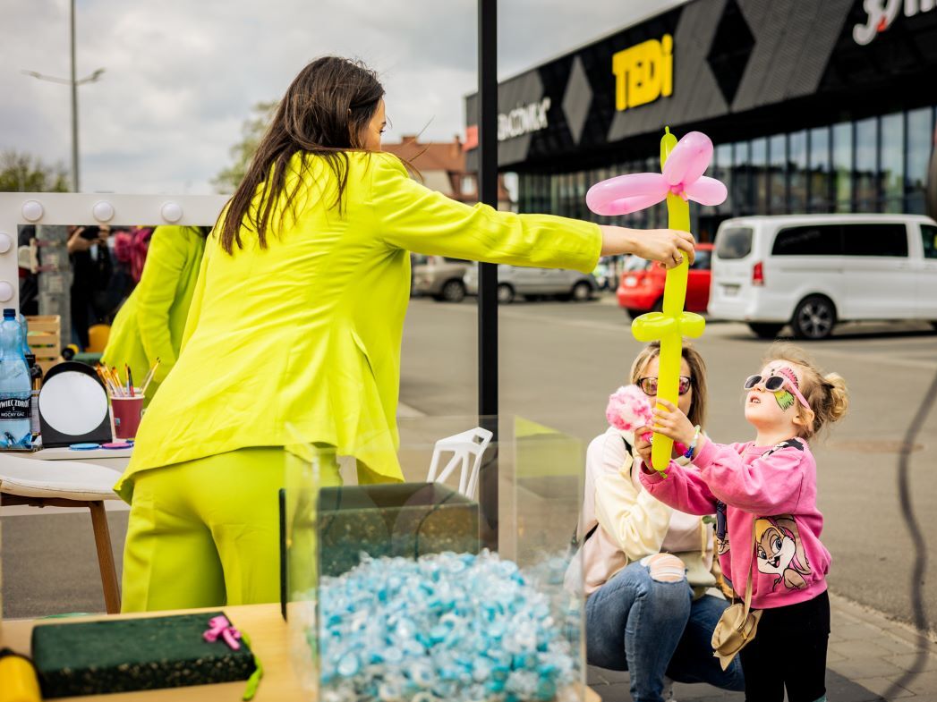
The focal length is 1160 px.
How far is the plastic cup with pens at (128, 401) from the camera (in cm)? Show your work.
Opposite edges: (128, 365), (128, 440)
Real size ≈ 28.3 cm
Size in the image = 440 - 365 = 75 px
Depth = focal length * real size / size in the image = 1160 * 28.3 / 75 = 437.7 cm
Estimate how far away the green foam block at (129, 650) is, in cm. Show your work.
Opposite edges: (32, 663), (246, 646)
Real size ≈ 33.8 cm
Size in the image = sqrt((246 - 32)^2 + (663 - 646)^2) = 215 px
Depth = focal length * real size / size in the image = 1160 * 33.8 / 215 = 182.4 cm
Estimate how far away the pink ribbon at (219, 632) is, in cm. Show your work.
Opposite edges: (202, 632), (241, 645)
Real size ≈ 6.8 cm
Size in the image = sqrt((241 - 202)^2 + (645 - 632)^2) = 41 px
Depth = focal length * real size / size in the image = 1160 * 6.8 / 41 = 192.4 cm
